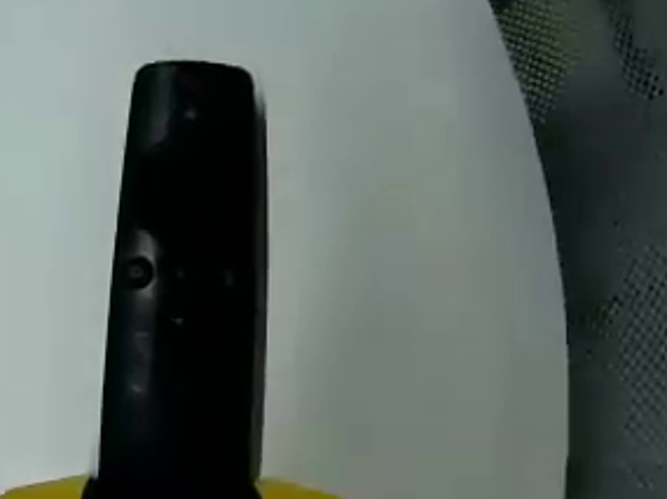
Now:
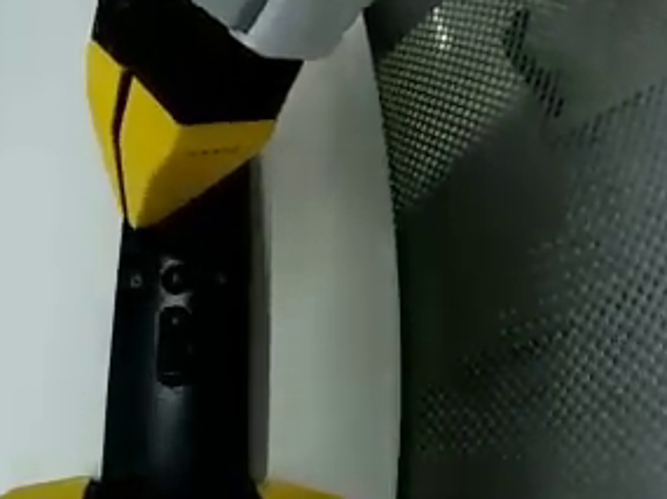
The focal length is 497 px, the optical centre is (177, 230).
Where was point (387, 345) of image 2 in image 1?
[545, 310]
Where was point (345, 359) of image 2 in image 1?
[516, 328]
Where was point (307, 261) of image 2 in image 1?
[478, 237]
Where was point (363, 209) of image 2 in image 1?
[513, 182]
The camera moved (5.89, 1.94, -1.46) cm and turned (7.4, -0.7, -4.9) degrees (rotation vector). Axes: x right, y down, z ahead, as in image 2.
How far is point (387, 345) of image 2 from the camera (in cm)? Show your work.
Same point in image 1: (545, 310)
Lens distortion: too large to triangulate
Depth by eye ≈ 14.2 cm
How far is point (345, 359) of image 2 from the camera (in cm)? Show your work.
Same point in image 1: (516, 328)
Lens distortion: too large to triangulate
Depth by eye ≈ 14.1 cm
